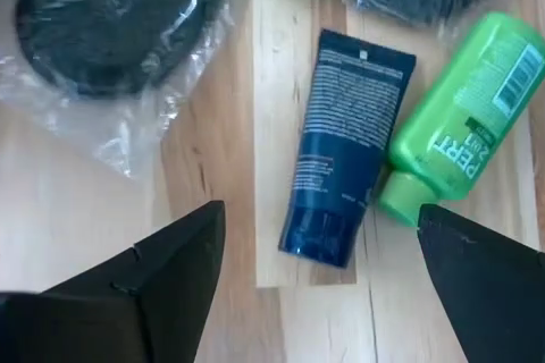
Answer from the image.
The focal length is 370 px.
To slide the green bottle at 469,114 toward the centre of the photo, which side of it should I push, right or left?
Right.
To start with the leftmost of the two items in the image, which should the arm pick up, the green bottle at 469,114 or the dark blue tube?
The dark blue tube.
